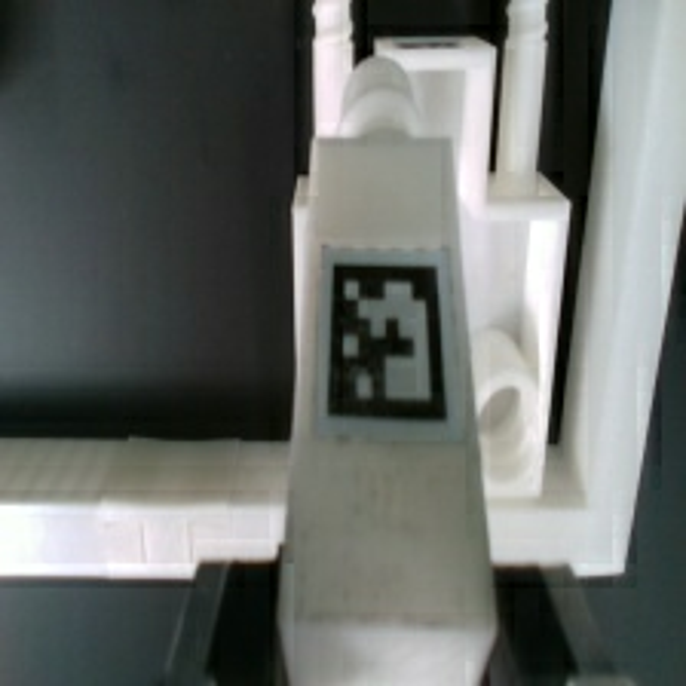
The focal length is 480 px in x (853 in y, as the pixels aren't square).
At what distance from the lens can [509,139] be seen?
0.604 feet

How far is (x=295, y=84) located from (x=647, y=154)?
0.131 metres

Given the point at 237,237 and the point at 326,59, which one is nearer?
the point at 326,59

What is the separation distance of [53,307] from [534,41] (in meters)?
0.203

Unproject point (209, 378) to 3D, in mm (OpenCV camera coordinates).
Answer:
(-62, 10, 218)

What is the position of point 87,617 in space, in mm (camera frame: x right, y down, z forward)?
(-132, 79, 245)

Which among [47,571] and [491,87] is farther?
[47,571]

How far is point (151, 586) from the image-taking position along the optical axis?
9.53 inches

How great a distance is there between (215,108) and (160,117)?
0.022 m

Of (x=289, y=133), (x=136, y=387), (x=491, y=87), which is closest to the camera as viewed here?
(x=491, y=87)

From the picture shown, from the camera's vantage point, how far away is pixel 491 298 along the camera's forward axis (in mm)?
210

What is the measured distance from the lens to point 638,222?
17.9 centimetres

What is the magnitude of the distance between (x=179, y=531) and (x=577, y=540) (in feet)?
0.549

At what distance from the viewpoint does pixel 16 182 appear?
7.77 inches

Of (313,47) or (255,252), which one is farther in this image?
(255,252)

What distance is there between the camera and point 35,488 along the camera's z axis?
0.203m

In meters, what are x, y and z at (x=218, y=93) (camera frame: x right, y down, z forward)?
(-0.051, -0.054, 0.192)

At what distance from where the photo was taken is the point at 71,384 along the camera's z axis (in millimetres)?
217

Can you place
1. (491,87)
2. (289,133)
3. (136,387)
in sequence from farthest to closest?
1. (136,387)
2. (289,133)
3. (491,87)

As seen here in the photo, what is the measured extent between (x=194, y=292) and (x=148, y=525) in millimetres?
57

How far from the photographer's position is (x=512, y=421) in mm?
213

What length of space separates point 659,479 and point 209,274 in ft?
0.722

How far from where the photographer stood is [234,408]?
0.222 meters
